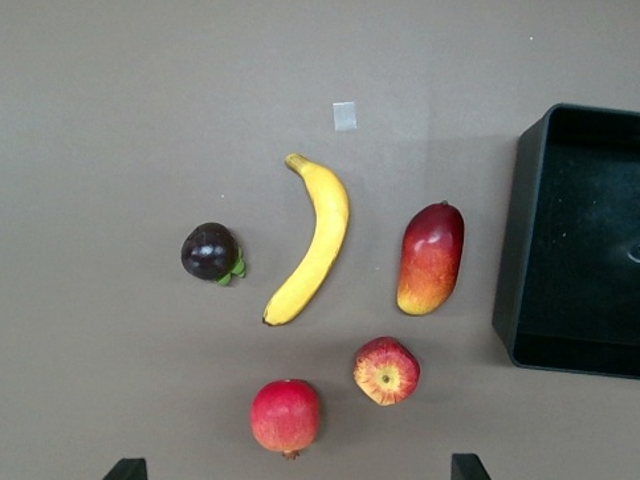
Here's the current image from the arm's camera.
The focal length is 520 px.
From where the picture was taken, the apple at (384, 371) is about twenty-one inches away.
Measured across, the apple at (384, 371) comes to three inches.
The segment joining the box at (630, 256) and the banana at (329, 231) has a length of thirteen inches.
From where the picture was taken, the banana at (329, 231) is about twenty-one inches away.
The box at (630, 256) appears at a camera distance of twenty-two inches.
